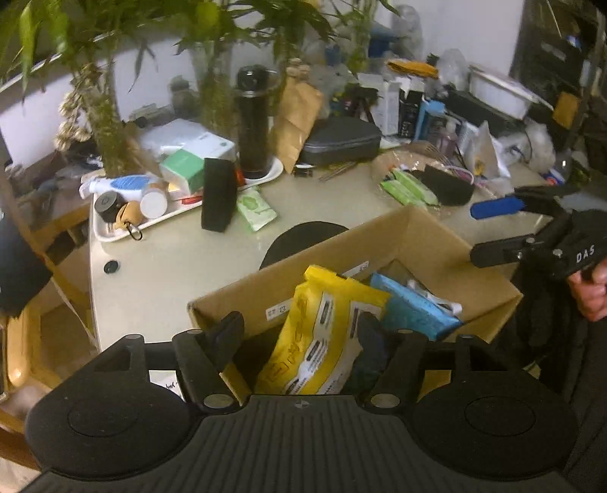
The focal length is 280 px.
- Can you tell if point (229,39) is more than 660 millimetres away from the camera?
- No.
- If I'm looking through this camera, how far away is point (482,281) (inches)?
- 9.9 inches.
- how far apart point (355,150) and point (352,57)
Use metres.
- 0.381 metres.
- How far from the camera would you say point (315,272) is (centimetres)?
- 23.9 centimetres.
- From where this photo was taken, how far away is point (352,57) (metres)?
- 0.701 metres.
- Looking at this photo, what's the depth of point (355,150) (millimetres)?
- 603 millimetres.
